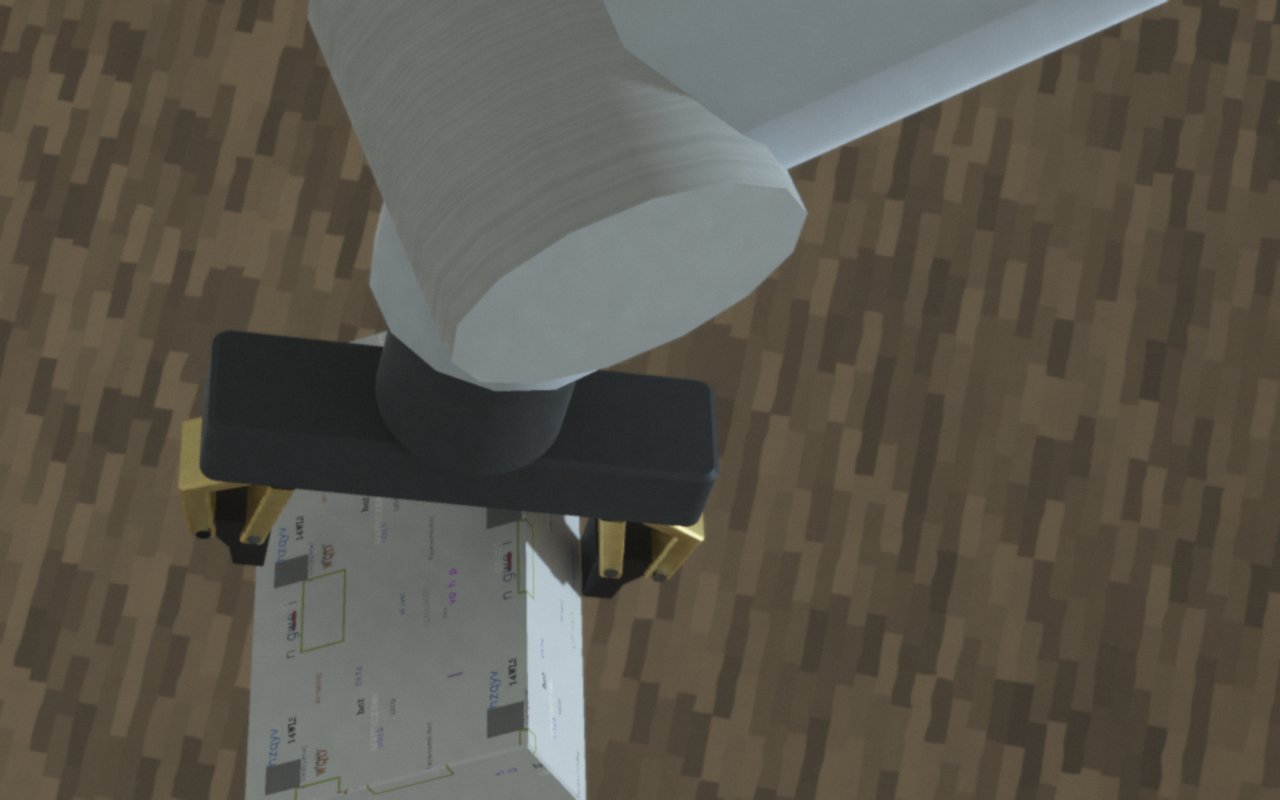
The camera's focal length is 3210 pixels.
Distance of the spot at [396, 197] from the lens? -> About 0.800 m.
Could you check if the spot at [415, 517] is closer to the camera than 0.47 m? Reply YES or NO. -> NO.
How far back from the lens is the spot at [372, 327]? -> About 2.391 m.
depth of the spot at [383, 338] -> About 1.021 m.
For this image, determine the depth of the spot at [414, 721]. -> About 0.931 m.
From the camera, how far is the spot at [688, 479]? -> About 0.919 m.
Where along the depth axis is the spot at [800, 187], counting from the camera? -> About 2.395 m.
